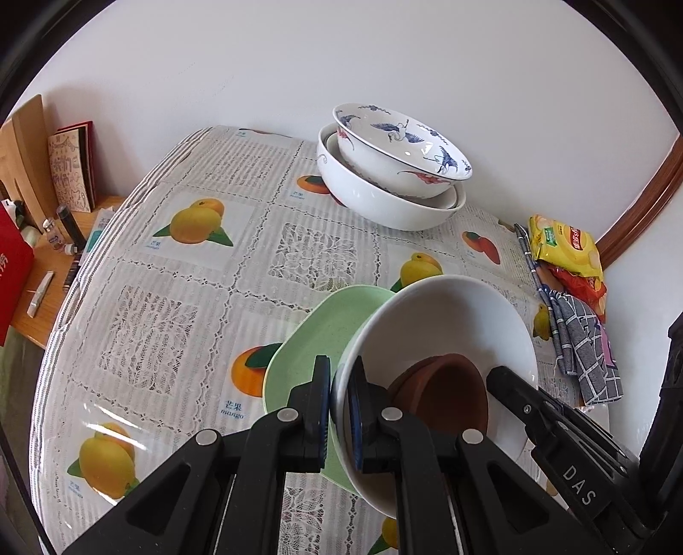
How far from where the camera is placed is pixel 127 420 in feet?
0.431

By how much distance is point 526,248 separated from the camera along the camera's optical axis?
41.2 centimetres

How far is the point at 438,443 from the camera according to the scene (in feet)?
0.225

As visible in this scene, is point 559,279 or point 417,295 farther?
point 559,279

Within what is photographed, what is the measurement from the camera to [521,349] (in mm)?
125

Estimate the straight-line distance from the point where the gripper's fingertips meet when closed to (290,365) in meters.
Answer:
0.054

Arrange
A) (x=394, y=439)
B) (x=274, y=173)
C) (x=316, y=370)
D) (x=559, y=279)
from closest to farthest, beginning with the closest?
(x=394, y=439) < (x=316, y=370) < (x=274, y=173) < (x=559, y=279)

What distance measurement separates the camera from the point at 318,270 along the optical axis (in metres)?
0.246

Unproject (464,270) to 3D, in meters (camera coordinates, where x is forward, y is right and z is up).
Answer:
(0.312, 0.165, 0.034)

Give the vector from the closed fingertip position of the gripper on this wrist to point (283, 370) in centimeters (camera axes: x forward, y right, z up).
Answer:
(3.5, -3.5, -1.3)

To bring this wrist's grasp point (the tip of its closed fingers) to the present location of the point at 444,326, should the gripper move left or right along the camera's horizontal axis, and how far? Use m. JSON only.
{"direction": "right", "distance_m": 0.060}

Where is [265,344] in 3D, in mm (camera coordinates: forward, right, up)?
(198, -56, -37)

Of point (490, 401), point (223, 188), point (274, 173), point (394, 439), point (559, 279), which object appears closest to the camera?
point (394, 439)

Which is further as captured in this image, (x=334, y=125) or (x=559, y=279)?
(x=559, y=279)

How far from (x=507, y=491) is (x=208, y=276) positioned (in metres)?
0.240

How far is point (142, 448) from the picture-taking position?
0.126 metres

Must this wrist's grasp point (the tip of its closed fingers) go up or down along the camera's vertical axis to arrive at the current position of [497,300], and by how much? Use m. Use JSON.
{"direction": "up", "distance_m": 0.033}

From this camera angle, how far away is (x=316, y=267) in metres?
0.247

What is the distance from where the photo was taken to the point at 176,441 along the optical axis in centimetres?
14.0

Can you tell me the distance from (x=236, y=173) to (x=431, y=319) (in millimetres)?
288

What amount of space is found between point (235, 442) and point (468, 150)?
488 mm

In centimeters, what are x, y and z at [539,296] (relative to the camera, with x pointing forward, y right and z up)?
(35.6, 34.8, 0.1)

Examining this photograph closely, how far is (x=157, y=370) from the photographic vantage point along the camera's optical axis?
15.9 cm

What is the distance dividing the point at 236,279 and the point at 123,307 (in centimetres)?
10.9

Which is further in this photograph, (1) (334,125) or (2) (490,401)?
(1) (334,125)

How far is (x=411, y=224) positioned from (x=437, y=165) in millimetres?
129

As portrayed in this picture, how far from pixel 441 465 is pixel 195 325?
0.631ft
